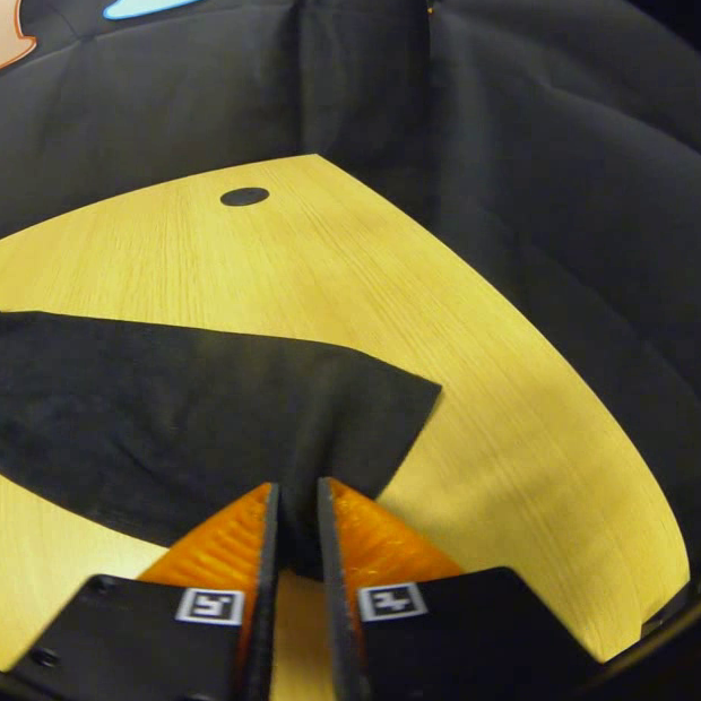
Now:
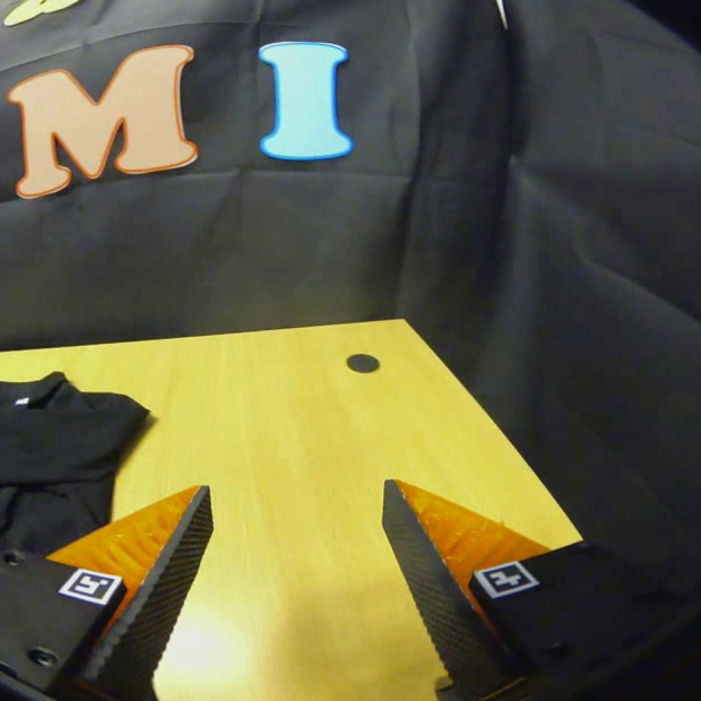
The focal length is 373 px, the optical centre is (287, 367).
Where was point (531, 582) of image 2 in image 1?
on the gripper
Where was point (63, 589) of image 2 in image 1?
on the gripper
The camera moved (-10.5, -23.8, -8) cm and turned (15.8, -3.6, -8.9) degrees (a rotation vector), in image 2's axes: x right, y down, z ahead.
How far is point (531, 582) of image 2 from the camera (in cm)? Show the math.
Same point in image 1: it moves with the camera, so can't triangulate
Depth by eye ≈ 5.6 cm
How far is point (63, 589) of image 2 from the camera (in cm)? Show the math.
Same point in image 1: it moves with the camera, so can't triangulate
Depth by eye ≈ 5.6 cm
